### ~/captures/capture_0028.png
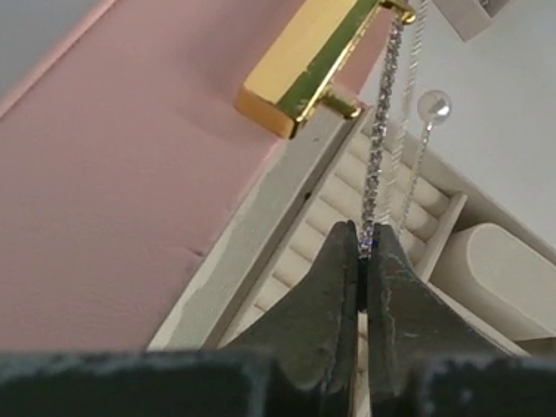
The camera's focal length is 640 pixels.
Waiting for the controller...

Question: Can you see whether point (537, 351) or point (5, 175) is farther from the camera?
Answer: point (537, 351)

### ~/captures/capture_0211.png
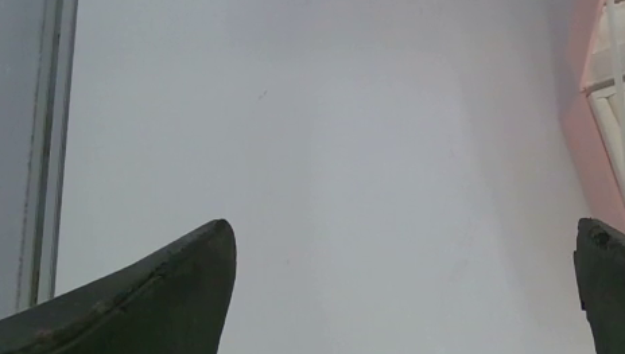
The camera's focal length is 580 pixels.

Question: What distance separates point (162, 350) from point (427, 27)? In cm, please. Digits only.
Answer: 36.8

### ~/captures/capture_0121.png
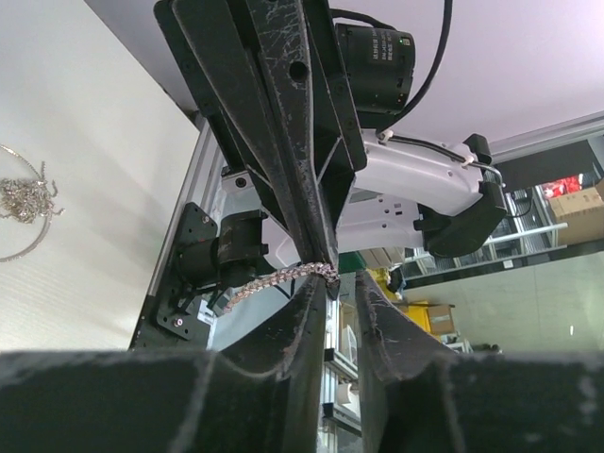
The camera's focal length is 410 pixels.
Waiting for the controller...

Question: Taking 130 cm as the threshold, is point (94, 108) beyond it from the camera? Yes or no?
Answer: No

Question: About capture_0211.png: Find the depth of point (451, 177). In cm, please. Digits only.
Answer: 40.8

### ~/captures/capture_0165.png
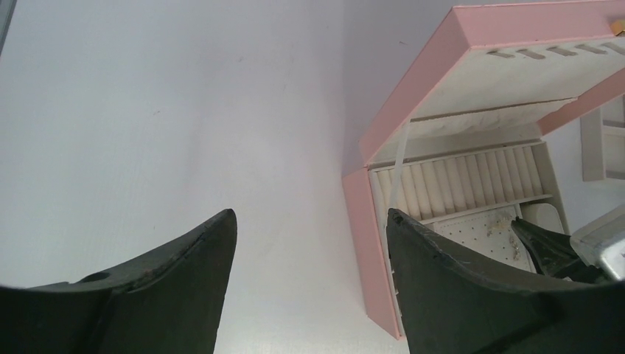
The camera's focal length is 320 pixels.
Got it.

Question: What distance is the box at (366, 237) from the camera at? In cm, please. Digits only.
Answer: 34.3

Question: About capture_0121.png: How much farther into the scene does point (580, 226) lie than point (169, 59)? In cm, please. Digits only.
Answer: 293.2

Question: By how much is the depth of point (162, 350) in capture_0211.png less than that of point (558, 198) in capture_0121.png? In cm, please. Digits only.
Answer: 358.2

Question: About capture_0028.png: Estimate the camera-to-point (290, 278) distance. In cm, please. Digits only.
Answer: 26.0

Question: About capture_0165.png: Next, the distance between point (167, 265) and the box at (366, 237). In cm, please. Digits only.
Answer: 28.0

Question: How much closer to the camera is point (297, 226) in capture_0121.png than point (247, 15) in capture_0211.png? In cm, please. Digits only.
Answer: 31.6

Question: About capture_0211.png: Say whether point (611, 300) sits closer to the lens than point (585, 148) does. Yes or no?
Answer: Yes

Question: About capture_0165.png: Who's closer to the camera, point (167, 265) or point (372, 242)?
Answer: point (167, 265)

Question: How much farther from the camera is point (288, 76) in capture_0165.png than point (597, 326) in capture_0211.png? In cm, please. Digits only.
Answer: 27.4

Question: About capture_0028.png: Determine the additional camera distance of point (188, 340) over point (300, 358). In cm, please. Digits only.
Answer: 15.7

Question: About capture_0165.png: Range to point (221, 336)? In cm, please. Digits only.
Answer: 34.1

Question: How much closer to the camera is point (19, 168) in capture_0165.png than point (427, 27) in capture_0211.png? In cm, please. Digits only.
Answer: 10.8

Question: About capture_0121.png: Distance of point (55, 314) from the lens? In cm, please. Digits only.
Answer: 42.7

